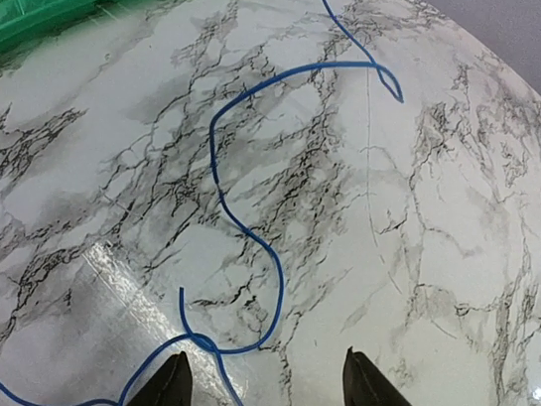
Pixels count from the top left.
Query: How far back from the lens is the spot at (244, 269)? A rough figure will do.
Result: 6in
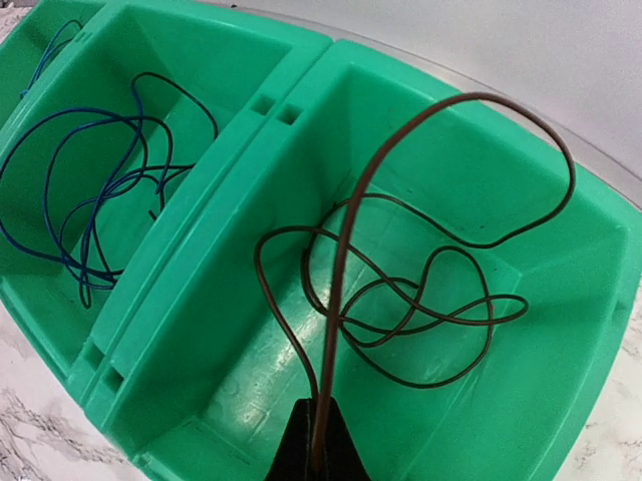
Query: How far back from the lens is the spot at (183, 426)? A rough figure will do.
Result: 5in
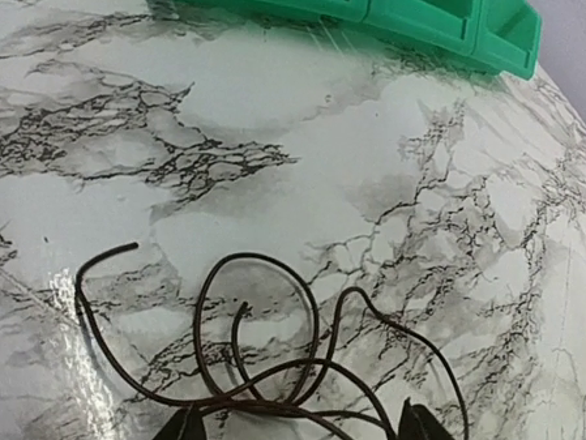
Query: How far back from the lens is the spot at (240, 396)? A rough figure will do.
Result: 5in
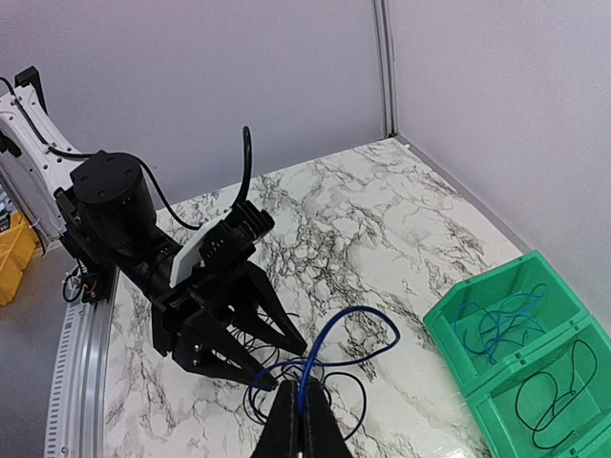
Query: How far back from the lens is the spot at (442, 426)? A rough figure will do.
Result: 12in
